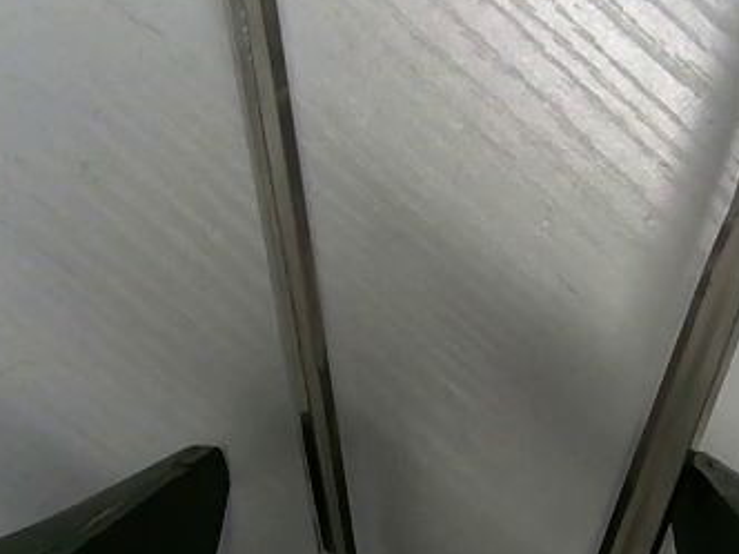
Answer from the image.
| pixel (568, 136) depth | 14.2 centimetres |
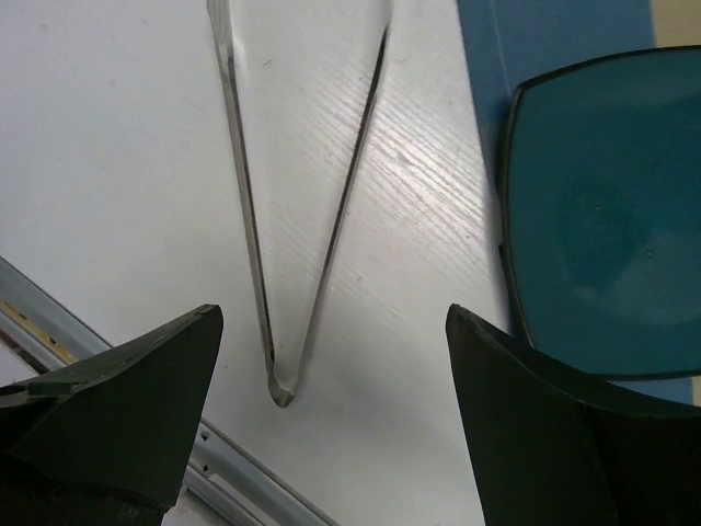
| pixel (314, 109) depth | 26.4 centimetres |
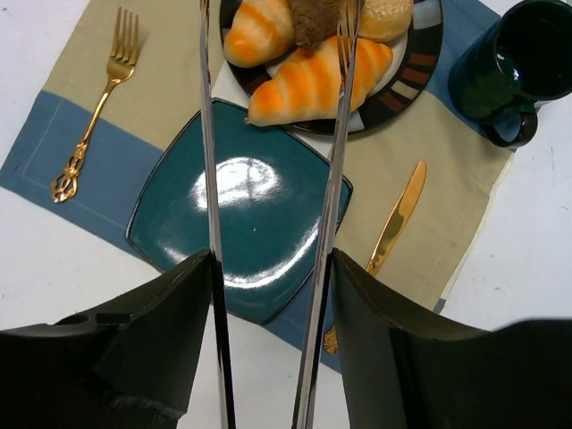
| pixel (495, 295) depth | 38.3 centimetres |
